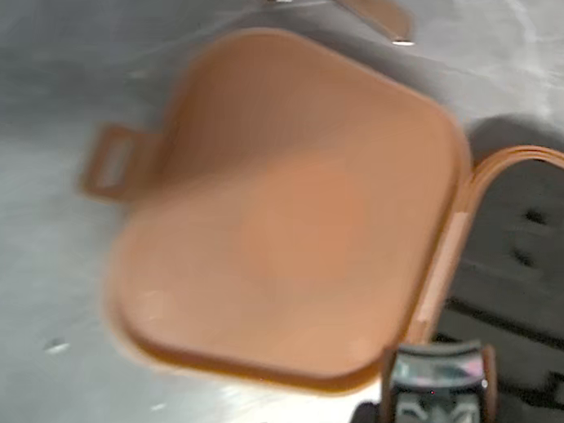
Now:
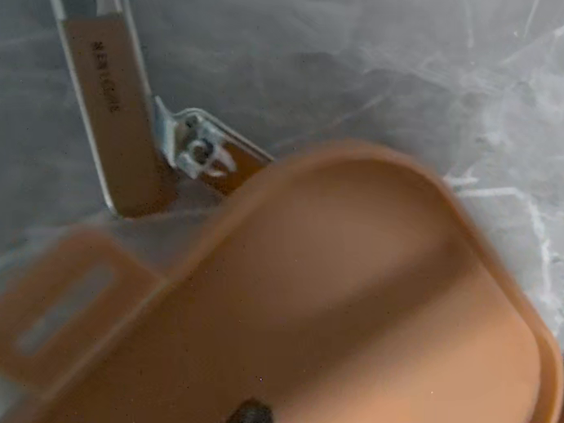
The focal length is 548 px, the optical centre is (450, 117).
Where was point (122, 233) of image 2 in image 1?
[264, 14]
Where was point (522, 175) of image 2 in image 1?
out of view
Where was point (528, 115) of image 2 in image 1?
out of view
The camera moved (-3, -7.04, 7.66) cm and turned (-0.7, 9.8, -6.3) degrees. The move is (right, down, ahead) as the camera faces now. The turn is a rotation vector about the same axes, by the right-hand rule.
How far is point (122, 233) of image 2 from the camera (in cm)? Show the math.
Match in image 1: (264, 14)
Lens distortion: small, but non-square pixels can throw off triangulation
Depth by eye ≈ 11.5 cm
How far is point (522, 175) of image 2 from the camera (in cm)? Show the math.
Match in image 1: out of view, so can't triangulate
Depth by eye ≈ 15.5 cm
